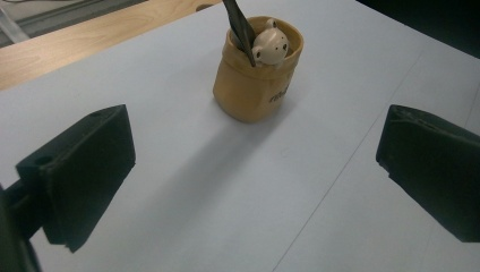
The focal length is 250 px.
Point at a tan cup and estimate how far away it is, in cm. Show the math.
Location: (250, 87)
Edges: (222, 57), (290, 80)
Apparent size = √((290 − 222)² + (80 − 57)²) = 72 px
Physical size ≈ 6.9 cm
Depth = focal length × physical size / apparent size = 250 × 6.9 / 72 = 24.0 cm
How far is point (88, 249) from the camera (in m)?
0.176
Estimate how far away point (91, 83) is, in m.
0.265
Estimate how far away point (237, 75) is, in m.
0.225
